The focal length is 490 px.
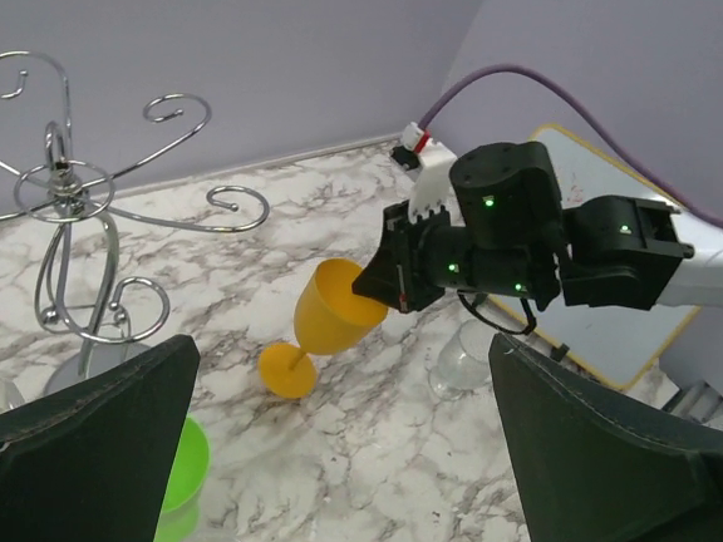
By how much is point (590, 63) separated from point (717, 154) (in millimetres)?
252

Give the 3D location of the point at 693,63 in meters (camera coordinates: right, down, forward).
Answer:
(0.488, -0.305, 0.718)

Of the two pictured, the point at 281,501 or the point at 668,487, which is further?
the point at 281,501

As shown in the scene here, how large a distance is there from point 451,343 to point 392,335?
12.3 centimetres

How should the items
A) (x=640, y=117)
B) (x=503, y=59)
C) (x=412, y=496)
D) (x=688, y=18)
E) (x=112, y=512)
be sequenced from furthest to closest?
1. (x=503, y=59)
2. (x=640, y=117)
3. (x=688, y=18)
4. (x=412, y=496)
5. (x=112, y=512)

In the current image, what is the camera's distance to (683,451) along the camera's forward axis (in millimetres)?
61

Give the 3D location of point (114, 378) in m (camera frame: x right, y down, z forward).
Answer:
(-0.054, 0.024, 0.107)

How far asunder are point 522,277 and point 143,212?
582 mm

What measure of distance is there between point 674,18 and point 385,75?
0.463 metres

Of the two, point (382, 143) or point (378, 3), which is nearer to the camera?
point (378, 3)

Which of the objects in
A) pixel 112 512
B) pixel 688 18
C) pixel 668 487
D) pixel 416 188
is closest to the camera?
pixel 668 487

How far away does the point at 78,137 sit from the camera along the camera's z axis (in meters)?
0.655

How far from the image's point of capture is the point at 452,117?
42.91 inches

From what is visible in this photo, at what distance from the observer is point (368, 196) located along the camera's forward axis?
911 mm

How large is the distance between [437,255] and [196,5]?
1.498 ft

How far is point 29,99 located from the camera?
22.94 inches

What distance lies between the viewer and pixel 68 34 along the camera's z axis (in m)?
0.555

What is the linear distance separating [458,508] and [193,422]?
1.165 feet

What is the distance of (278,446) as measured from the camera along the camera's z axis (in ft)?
1.877

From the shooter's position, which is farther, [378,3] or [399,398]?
[378,3]

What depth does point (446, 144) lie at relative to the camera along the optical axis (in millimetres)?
1130

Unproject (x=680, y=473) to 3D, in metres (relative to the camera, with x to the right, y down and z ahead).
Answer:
(0.040, 0.025, 0.060)

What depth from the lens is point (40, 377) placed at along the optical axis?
0.545 meters
